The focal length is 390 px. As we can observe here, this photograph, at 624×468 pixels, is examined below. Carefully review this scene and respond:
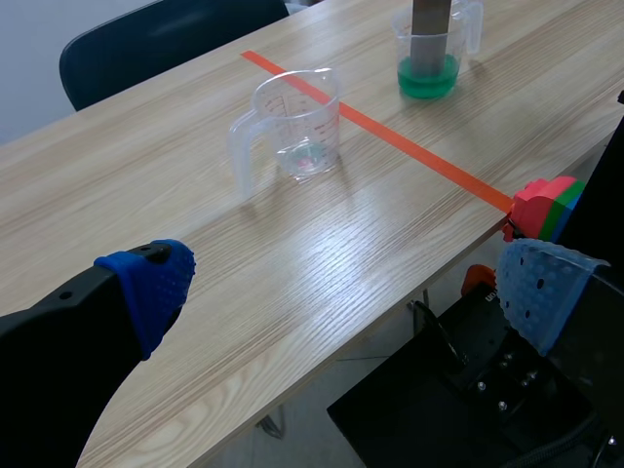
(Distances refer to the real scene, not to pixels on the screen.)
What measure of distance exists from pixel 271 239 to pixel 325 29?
483 mm

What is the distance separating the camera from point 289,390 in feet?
0.942

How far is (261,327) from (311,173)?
18.8cm

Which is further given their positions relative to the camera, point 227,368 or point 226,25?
point 226,25

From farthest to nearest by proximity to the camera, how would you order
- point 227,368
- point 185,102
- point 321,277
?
point 185,102 → point 321,277 → point 227,368

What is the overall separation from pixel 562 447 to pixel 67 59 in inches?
33.40

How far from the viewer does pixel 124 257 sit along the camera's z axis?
0.274 ft

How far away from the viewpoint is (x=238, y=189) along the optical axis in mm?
436

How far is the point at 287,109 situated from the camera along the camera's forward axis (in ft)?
1.431

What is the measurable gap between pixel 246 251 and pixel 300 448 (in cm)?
73.5

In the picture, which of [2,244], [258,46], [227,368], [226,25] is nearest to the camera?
[227,368]

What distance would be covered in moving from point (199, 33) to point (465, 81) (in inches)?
19.47

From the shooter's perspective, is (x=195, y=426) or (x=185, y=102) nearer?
(x=195, y=426)

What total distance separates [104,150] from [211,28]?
34.6 centimetres

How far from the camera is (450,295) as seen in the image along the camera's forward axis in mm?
1052

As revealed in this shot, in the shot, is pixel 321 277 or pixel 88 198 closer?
pixel 321 277

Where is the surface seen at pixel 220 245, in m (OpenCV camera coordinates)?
(-0.094, 0.004, 0.386)

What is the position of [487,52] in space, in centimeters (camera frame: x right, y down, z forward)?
(25.0, -27.4, 54.9)

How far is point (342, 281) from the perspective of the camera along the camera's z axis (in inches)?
13.32

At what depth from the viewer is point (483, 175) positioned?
395mm

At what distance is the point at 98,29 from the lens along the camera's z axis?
2.094 ft

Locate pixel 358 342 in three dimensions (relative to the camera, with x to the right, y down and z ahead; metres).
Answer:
(0.035, 0.082, 0.310)

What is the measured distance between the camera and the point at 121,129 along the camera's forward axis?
0.561 metres
